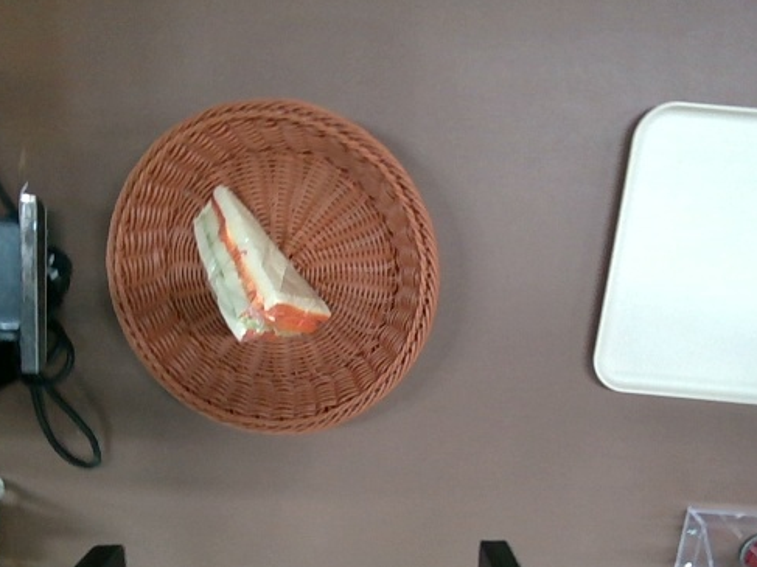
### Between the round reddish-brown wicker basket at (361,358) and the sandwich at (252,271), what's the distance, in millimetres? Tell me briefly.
About 148 millimeters apart.

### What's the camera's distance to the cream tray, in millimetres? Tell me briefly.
Around 553 millimeters.

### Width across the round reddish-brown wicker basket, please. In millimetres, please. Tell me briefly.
Close to 294 millimeters.

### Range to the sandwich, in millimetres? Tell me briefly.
It's 477 millimeters away.

